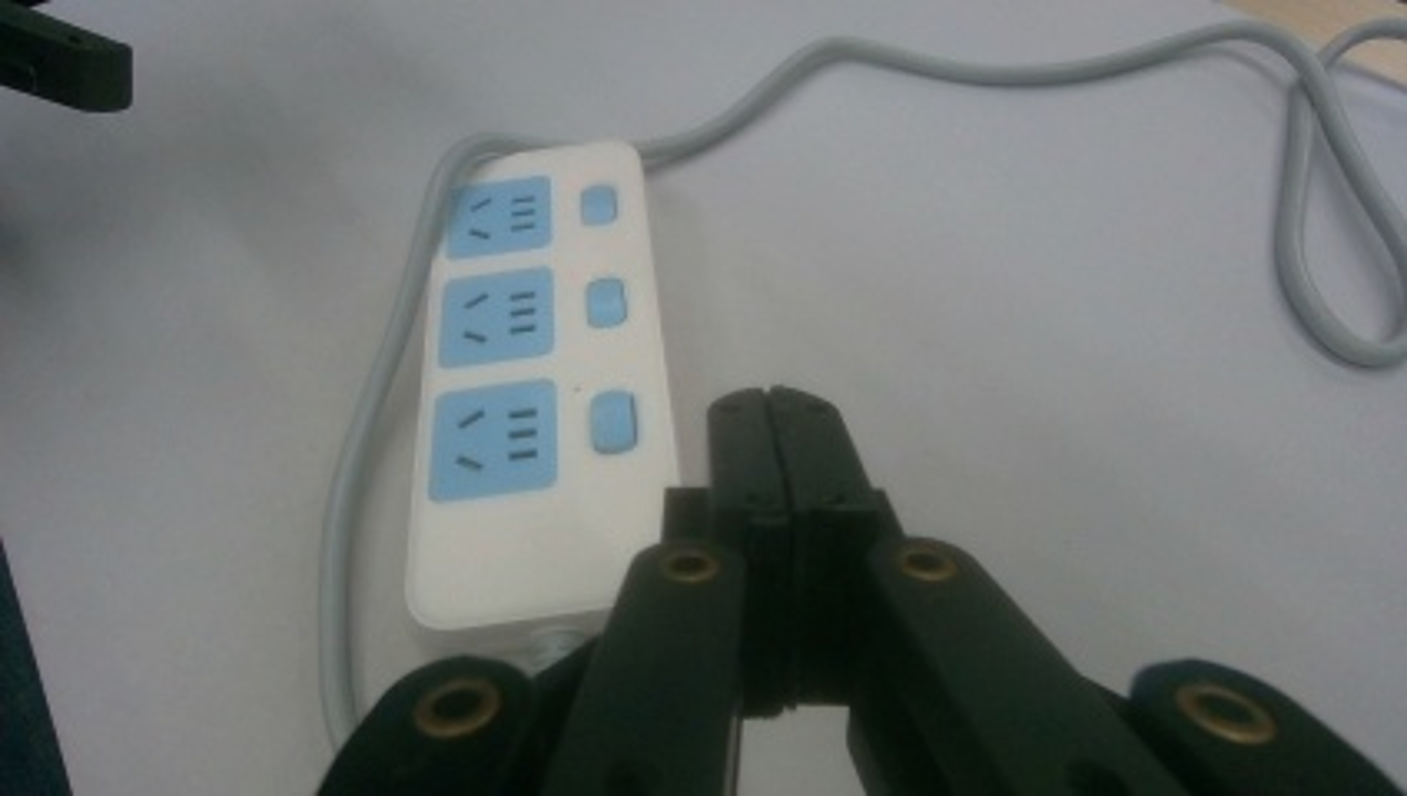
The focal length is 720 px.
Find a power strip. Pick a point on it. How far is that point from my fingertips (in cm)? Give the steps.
Where the fingertips would meet: at (759, 439), depth ≈ 11.2 cm
Power strip: at (545, 439), depth ≈ 19.5 cm
Forward = object depth − fingertip depth = 19.5 − 11.2 = 8.3 cm
Right of the fingertips ≈ -5.1 cm
Down from the fingertips ≈ 0.5 cm
Straight-line distance = √(forward² + right² + down²) = √(8.3² + (-5.1)² + 0.5²) = 9.8 cm
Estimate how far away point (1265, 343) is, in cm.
23.3
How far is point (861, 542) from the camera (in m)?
0.080
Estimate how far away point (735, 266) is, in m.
0.261
